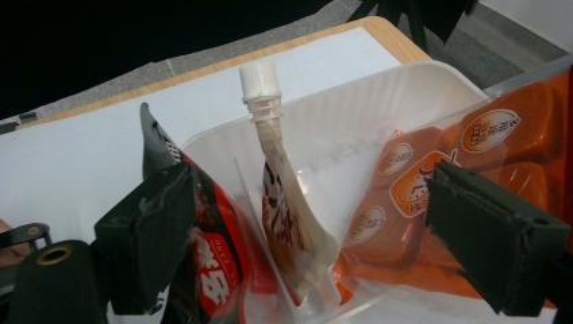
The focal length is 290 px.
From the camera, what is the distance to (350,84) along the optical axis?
234 millimetres

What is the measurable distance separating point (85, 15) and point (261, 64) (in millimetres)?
1064

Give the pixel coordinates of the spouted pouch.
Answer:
(287, 203)

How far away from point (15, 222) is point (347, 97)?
0.329m

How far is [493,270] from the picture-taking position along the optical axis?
69 mm

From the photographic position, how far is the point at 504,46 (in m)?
1.388

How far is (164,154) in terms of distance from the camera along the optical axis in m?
0.149

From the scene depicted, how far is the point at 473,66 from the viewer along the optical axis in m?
1.335

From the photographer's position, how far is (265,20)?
1270 millimetres

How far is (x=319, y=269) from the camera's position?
11.1 cm

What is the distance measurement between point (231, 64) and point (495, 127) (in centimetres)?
32.9

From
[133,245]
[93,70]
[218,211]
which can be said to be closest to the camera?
[133,245]

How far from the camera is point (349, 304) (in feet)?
0.637

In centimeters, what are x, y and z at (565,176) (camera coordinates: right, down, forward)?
(12.7, 0.7, 13.3)

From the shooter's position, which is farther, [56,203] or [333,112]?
[56,203]

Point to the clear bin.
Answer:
[377, 122]

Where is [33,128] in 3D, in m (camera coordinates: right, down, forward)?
(-0.293, -0.038, 0.338)

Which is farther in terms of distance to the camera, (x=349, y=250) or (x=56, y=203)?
(x=56, y=203)

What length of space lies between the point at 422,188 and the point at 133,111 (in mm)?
323
